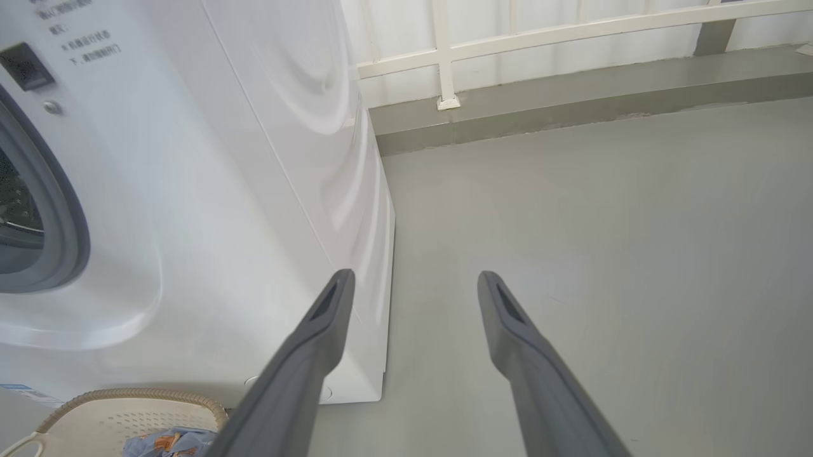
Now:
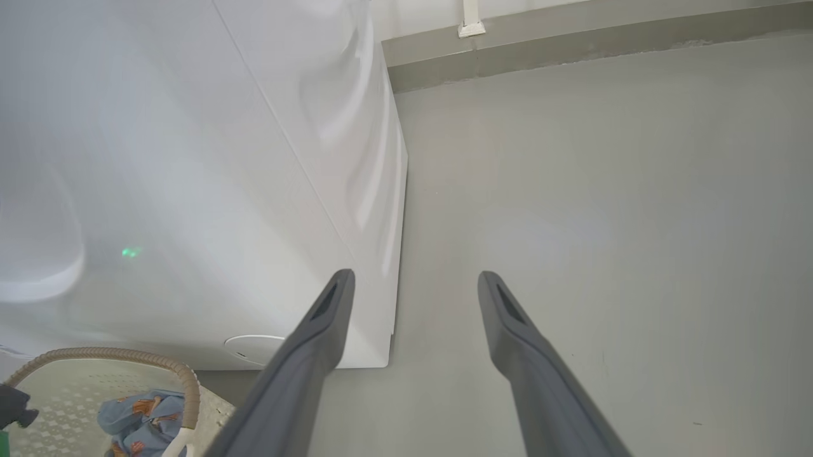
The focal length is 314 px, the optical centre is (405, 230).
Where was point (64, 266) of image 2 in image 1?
[125, 318]
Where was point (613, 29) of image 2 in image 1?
[566, 105]
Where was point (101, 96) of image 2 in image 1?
[217, 220]
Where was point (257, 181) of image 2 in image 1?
[299, 262]
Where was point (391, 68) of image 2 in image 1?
[379, 136]
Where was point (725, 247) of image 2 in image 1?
[655, 292]
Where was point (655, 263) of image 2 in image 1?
[599, 307]
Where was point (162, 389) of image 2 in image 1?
[182, 426]
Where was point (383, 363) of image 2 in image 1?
[377, 397]
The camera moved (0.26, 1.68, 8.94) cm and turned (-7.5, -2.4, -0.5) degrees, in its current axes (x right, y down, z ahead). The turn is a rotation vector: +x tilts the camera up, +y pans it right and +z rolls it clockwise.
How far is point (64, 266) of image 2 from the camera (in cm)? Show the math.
Same point in image 1: (125, 318)
Lens distortion: too large to triangulate
Estimated depth ~ 23.7 cm
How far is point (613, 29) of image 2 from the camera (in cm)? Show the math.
Same point in image 1: (566, 105)
Lens distortion: too large to triangulate
Estimated depth ~ 72.4 cm
